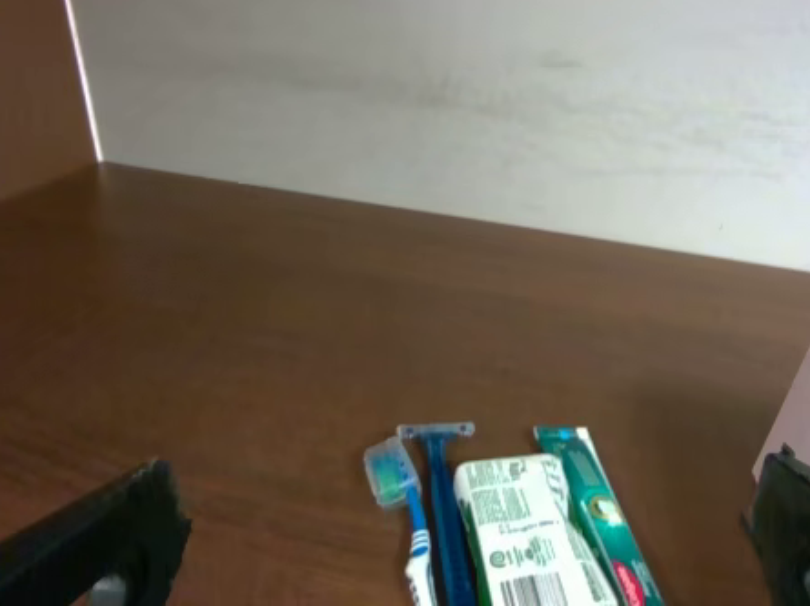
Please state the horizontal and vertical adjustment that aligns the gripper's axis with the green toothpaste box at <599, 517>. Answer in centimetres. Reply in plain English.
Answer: It's 6.5cm to the right and 16.2cm down in the gripper's frame.
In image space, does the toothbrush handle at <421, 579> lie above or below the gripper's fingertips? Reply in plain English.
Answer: The toothbrush handle at <421, 579> appears below the gripper's fingertips in the frame.
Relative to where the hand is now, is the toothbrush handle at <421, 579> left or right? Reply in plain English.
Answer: My answer: left.
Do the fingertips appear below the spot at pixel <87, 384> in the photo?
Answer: Yes.
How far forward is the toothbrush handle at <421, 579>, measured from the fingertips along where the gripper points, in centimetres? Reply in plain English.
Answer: I'd say 10.6cm.
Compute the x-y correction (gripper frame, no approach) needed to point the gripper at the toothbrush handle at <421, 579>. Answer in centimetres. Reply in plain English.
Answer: In the gripper's own frame, pointing the fingers straight at the toothbrush handle at <421, 579> calls for a shift of 2.1cm to the left and 16.3cm down.
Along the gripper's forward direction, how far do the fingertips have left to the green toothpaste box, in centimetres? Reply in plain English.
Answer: The green toothpaste box is 14.0cm ahead.
